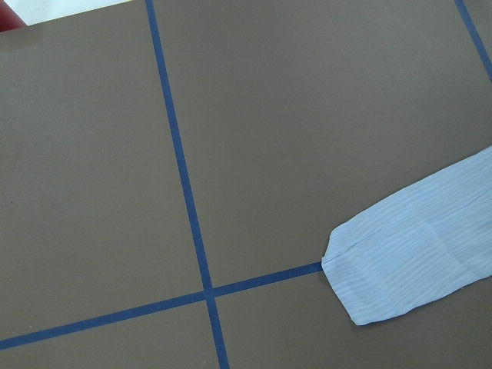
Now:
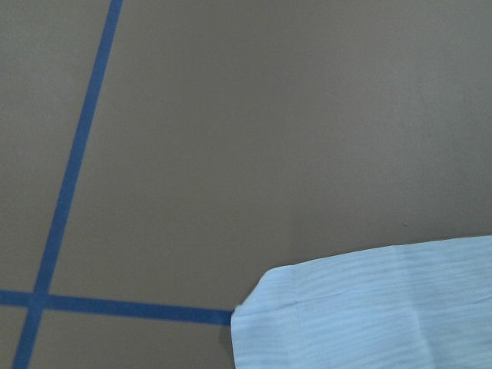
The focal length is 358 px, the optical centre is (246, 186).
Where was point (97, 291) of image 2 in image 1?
[239, 277]
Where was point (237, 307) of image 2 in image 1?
[322, 258]
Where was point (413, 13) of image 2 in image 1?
[367, 17]
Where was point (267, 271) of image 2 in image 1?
[332, 231]
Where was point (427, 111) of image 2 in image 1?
[399, 88]
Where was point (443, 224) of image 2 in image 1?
[432, 163]
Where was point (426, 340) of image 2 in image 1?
[442, 238]
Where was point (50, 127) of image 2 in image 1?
[167, 192]
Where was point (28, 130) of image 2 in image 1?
[155, 199]
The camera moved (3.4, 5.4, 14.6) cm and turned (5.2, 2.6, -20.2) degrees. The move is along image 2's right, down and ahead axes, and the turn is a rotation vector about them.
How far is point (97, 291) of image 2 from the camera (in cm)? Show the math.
Same point in image 1: (239, 277)
Lens distortion: small
With the camera's turn undone = (239, 277) rotated by (-5.2, -2.6, 20.2) degrees = (185, 301)
Shift in x = 185 - 97 = 88 px
Pixels from centre = 185 - 246 = -61 px
Depth = (focal length * move right - pixels from centre * move ahead) / shift = (358 * 3.4 - (-61) * 14.6) / 88 = (1217.2 - (-890.6)) / 88 = 2107.8 / 88 = 24.0 cm
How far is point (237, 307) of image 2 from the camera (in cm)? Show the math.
Same point in image 1: (322, 258)
Lens distortion: small
With the camera's turn undone = (322, 258) rotated by (-5.2, -2.6, 20.2) degrees = (272, 311)
Shift in x = 272 - 237 = 35 px
Pixels from centre = 272 - 246 = 26 px
Depth = (focal length * move right - pixels from centre * move ahead) / shift = (358 * 3.4 - 26 * 14.6) / 35 = (1217.2 - 379.6) / 35 = 837.6 / 35 = 23.9 cm
